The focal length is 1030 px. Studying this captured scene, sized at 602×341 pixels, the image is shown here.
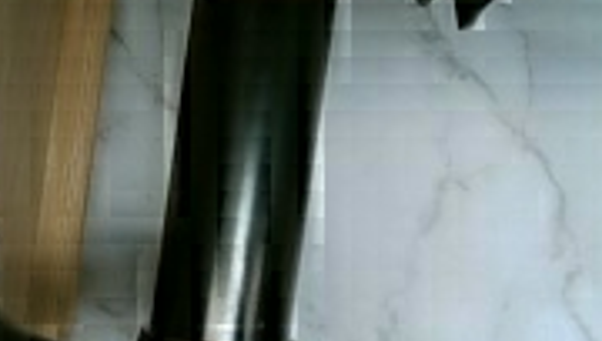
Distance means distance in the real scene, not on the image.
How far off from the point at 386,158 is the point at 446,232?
0.070 feet

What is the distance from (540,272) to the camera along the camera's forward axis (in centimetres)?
23.1

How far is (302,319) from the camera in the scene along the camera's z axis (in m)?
0.236

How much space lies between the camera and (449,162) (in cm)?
23.2

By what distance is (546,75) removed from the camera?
229 mm

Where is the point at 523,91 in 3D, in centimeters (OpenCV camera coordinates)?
(4.9, -1.7, 22.9)

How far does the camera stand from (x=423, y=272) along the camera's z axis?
0.233m

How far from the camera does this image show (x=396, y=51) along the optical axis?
9.10 inches

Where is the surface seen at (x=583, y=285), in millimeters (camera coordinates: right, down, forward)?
(62, 25, 230)

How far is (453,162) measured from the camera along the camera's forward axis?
9.13 inches

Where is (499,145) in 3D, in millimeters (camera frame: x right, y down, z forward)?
(44, -6, 230)

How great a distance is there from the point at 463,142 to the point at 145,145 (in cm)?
7.2

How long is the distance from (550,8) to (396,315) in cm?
7.6

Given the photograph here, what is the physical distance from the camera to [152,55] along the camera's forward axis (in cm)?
23.6

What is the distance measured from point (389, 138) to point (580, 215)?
0.045 m

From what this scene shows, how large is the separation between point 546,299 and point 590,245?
15 mm

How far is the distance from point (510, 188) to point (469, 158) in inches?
0.43

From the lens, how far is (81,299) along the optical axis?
23.6cm
